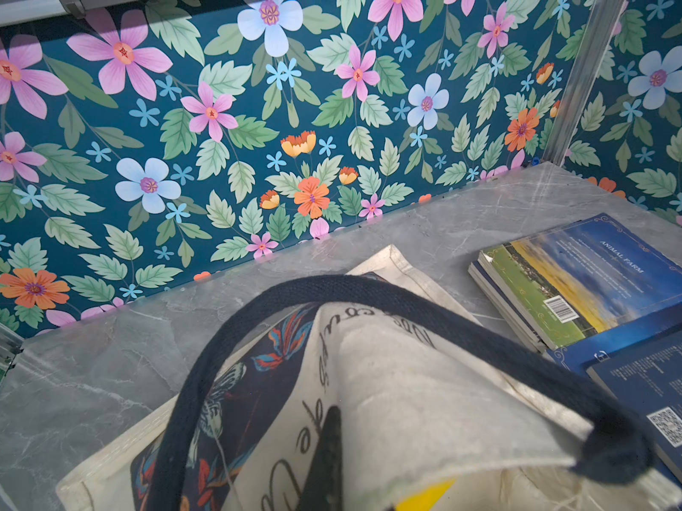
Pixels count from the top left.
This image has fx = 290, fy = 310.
Query: What's the distance from my viewpoint to the spot at pixel column 303, row 488? Tell me briefly.
Result: I'd say 6.1cm.
Query: Could you estimate how far the spot at pixel column 10, row 146 is from the camera? Tell me briefly.
Result: That's 38.0cm.
Query: Would the spot at pixel column 359, row 124 be farther from the viewpoint than the spot at pixel column 114, row 67?
Result: Yes
Query: Is the spot at pixel column 663, row 246 more distant from the camera than 90cm?
Result: No
Query: What's the distance to the spot at pixel column 477, row 268 from the camera position? Tell me briefly.
Result: The spot at pixel column 477, row 268 sits about 40.4cm away.
